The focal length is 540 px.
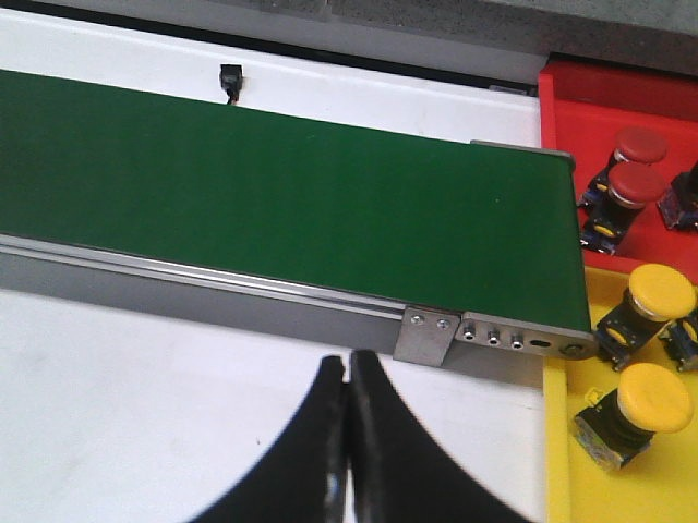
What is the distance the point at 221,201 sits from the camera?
35.5 cm

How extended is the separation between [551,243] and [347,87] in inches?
11.31

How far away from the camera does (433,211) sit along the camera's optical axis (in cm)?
36.1

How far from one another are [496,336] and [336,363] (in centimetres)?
22.8

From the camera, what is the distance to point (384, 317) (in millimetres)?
329

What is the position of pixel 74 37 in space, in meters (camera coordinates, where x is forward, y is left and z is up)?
(0.573, 0.286, 0.224)

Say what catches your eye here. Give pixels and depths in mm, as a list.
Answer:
- yellow tray [560, 478]: 304 mm
- red tray [611, 93]: 533 mm

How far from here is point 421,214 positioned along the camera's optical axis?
0.36m

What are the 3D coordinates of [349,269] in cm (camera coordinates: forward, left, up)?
(32.9, -0.2, -1.3)

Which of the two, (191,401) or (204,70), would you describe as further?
(204,70)

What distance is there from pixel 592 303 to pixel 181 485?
1.015 ft

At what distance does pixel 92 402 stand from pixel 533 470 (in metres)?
0.28

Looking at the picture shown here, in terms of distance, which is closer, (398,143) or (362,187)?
(362,187)

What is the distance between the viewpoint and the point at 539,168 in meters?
0.39

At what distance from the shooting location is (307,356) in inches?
14.53

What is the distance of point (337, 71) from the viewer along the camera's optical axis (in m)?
0.56

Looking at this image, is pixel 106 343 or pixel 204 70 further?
pixel 204 70

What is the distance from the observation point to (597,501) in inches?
12.60
